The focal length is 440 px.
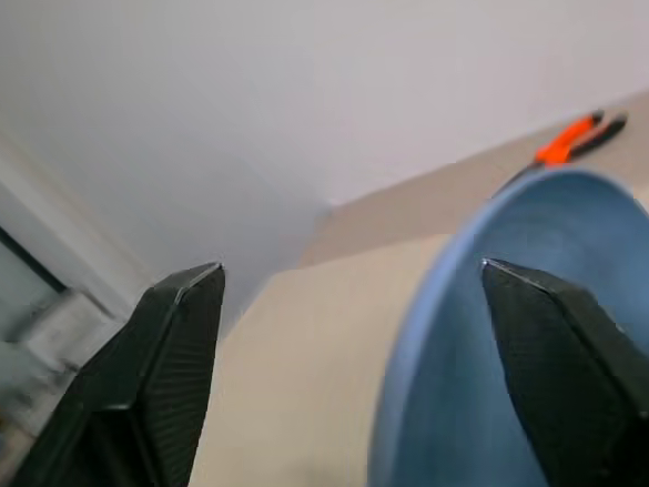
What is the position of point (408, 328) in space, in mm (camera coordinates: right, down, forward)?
(18, 18, 95)

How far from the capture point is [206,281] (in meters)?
0.09

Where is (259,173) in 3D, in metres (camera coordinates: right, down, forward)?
(-0.133, -0.141, 0.883)

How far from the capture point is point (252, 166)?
87.9 cm

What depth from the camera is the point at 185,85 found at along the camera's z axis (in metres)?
0.82

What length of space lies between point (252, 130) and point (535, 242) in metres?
0.74

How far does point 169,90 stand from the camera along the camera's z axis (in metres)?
0.84

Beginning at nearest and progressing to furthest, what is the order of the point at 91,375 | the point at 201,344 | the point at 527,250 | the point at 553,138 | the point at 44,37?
1. the point at 91,375
2. the point at 201,344
3. the point at 527,250
4. the point at 553,138
5. the point at 44,37

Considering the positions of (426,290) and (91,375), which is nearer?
(91,375)

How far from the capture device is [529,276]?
8.5cm

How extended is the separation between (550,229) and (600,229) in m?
0.03

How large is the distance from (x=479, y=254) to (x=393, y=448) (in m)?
0.06

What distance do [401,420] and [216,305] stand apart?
4.5 centimetres

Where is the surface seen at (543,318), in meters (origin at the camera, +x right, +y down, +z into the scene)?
(0.038, 0.013, 0.077)

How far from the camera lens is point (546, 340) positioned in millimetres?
76

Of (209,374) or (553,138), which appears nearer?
(209,374)

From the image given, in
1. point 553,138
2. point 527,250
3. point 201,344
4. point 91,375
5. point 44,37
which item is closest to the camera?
point 91,375

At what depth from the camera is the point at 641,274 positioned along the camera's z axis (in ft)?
0.54

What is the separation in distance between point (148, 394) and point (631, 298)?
0.18 meters

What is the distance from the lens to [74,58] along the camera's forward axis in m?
0.89

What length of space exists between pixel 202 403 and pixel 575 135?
0.53m

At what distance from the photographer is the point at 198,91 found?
0.82 metres
